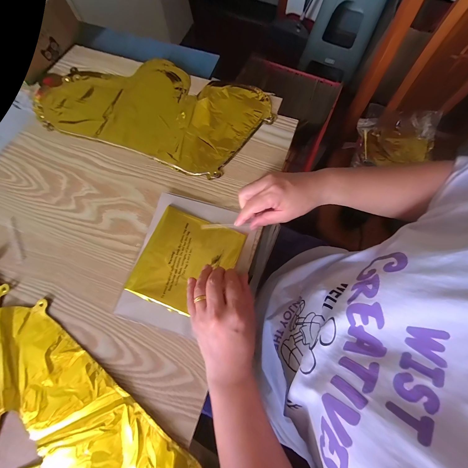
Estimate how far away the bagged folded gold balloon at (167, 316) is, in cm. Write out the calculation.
Edges: (215, 206), (165, 329)
Physical span ≈ 19.7 cm
Span in the image = sqrt((215 - 165)^2 + (329 - 206)^2) = 133 px
Focal length ≈ 210 px
Depth = focal length * physical span / span in the image = 210 * 19.7 / 133 = 31.1 cm
